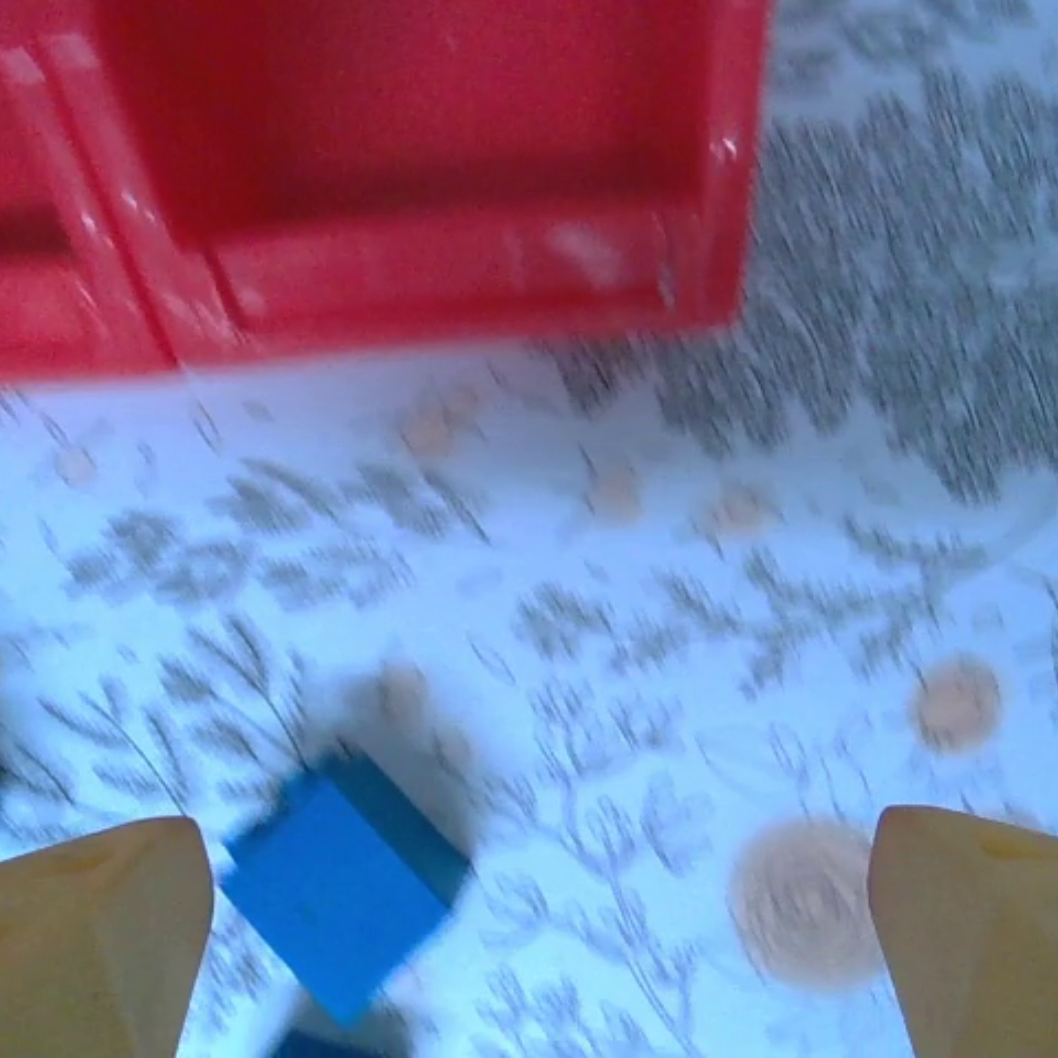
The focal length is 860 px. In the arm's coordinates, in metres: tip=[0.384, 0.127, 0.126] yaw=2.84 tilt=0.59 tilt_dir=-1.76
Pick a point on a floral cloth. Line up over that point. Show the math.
Floral cloth: at (660, 607)
Spot straight below the gripper: (571, 750)
Error right in the picture: about 0.022 m
Error up in the picture: about 0.033 m
Picture right, in the arm's axes = (cos(yaw), sin(yaw)) = (cos(2.84), sin(2.84)) = (-0.955, 0.297)
Picture up, in the arm's axes = (-sin(yaw), cos(yaw)) = (-0.297, -0.955)
Move = error right * picture right + error up * picture up = 0.022 * (-0.955, 0.297) + 0.033 * (-0.297, -0.955) = (-0.031, -0.025) m
Target = tip + move = (0.384, 0.127) + (-0.031, -0.025) = (0.353, 0.102) m
Distance to move = sqrt((-0.031)^2 + (-0.025)^2) = 0.040 m
Lined up to begin with (within 0.02 m)? 0.040 >= 0.02, so no
